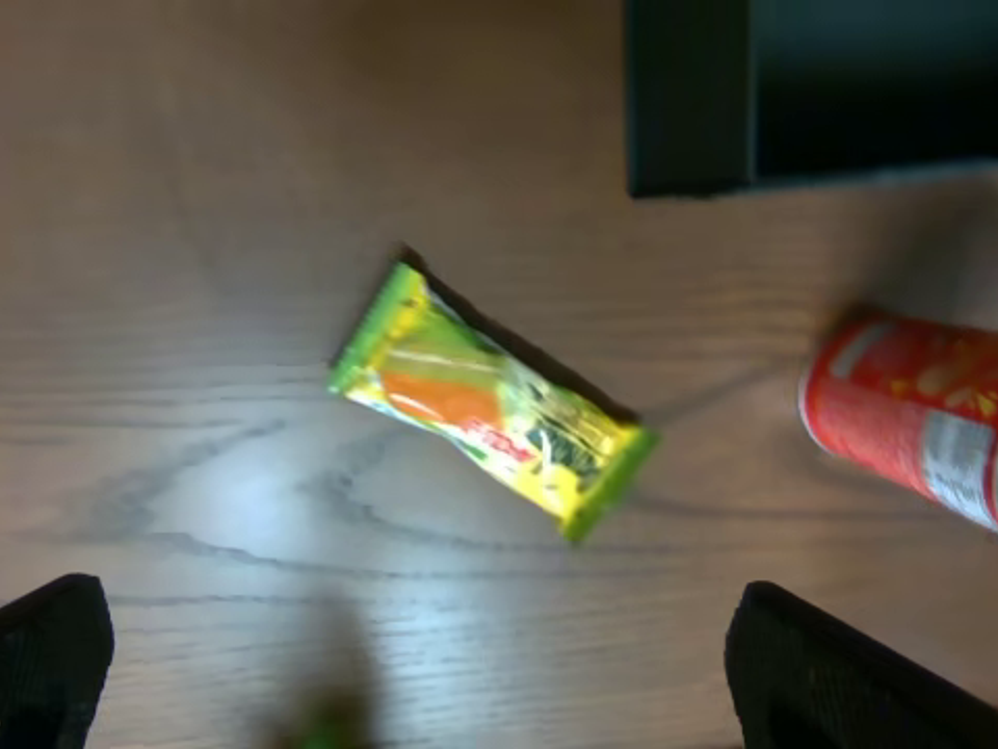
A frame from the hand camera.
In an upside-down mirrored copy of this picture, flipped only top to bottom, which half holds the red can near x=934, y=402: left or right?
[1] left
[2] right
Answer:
[2]
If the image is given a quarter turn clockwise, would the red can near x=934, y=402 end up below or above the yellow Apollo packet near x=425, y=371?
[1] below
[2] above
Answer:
[1]
